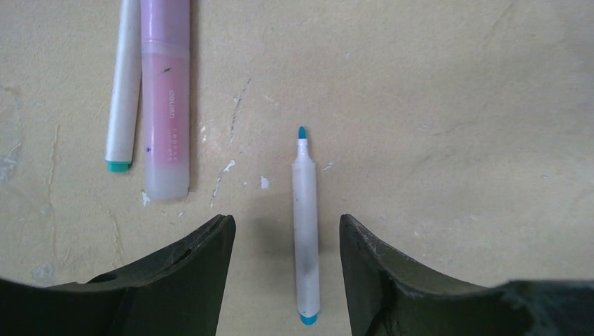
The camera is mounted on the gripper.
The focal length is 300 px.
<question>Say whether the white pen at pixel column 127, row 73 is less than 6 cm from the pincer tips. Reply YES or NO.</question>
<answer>NO</answer>
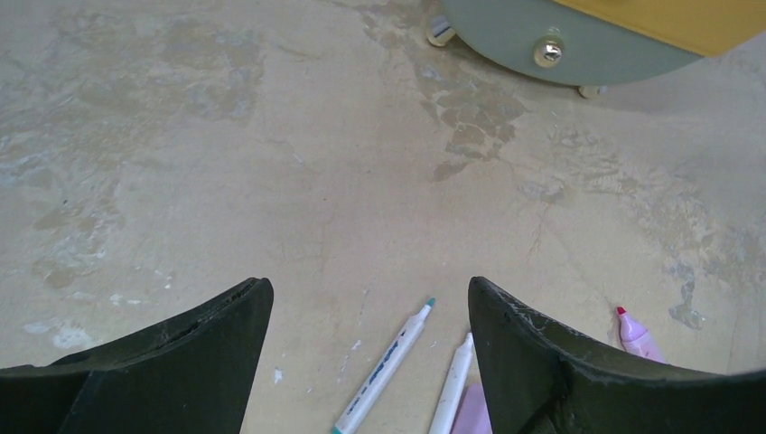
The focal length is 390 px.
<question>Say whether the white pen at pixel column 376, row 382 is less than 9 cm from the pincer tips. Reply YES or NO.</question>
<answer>NO</answer>
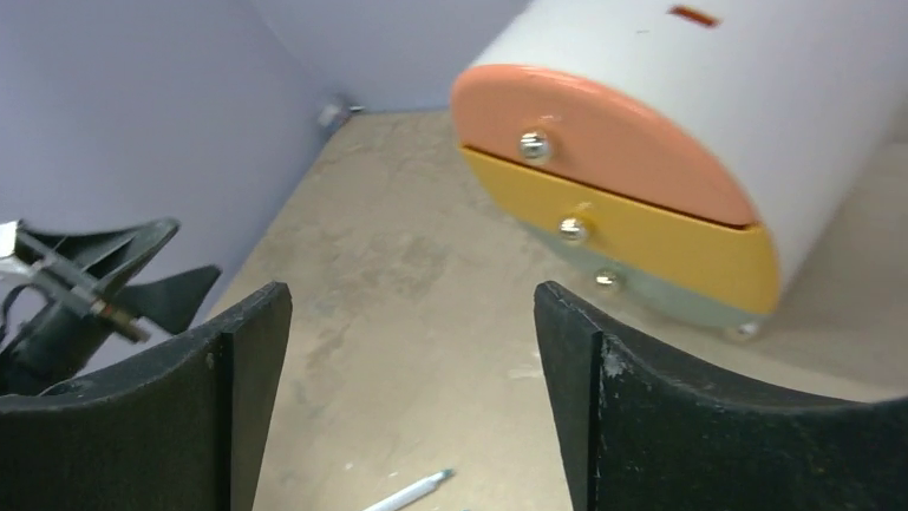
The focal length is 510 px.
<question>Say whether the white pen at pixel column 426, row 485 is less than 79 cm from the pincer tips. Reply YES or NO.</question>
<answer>YES</answer>
